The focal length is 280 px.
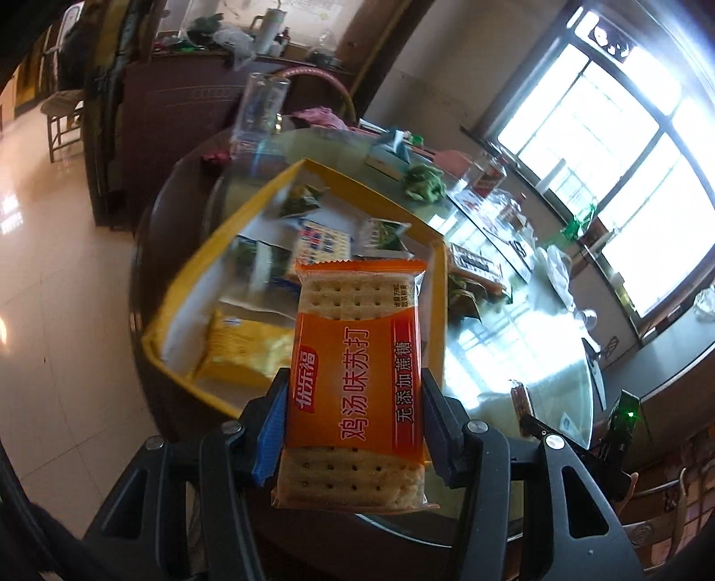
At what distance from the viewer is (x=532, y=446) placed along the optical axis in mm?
66

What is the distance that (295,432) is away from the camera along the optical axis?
0.093 m

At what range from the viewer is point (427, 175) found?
0.528 m

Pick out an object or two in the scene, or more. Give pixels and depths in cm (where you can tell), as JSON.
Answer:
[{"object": "green cloth", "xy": [425, 183], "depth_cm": 51.6}, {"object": "tall glass", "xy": [259, 112]}, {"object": "yellow box", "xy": [179, 286], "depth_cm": 16.9}, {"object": "tissue box", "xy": [389, 157], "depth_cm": 49.6}, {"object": "orange cracker pack", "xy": [358, 376], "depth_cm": 10.3}]

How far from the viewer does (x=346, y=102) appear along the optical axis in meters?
1.332

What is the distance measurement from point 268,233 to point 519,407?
359mm

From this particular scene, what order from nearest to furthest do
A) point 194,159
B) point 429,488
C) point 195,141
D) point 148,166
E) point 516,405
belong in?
point 429,488 < point 516,405 < point 194,159 < point 148,166 < point 195,141

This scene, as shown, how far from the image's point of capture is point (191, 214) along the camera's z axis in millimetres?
296

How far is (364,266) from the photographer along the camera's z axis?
0.126 meters

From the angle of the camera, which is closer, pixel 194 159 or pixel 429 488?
pixel 429 488

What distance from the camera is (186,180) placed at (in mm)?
325

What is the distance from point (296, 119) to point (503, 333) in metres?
0.718

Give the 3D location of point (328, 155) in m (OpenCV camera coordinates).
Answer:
(-0.051, -0.286, 0.481)

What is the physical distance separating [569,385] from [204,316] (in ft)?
2.243

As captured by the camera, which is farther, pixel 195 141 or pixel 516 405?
pixel 195 141

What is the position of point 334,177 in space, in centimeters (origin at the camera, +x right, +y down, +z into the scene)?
(-2.8, -16.9, 34.6)

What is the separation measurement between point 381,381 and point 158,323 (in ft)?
0.474

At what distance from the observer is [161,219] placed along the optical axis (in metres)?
0.272
